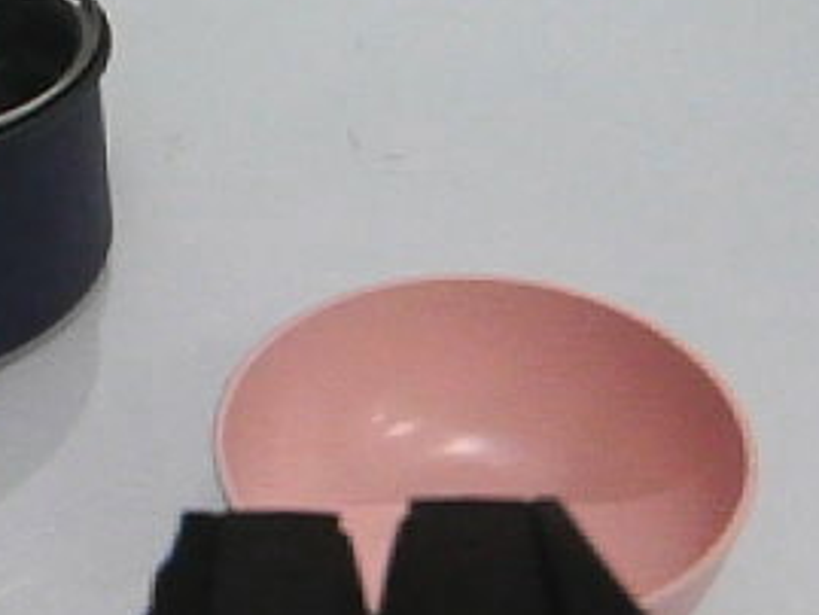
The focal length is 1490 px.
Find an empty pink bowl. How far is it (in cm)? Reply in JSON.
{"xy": [485, 412], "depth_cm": 43.7}
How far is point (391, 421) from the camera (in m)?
0.437
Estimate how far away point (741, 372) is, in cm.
48.6
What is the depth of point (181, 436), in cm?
45.9
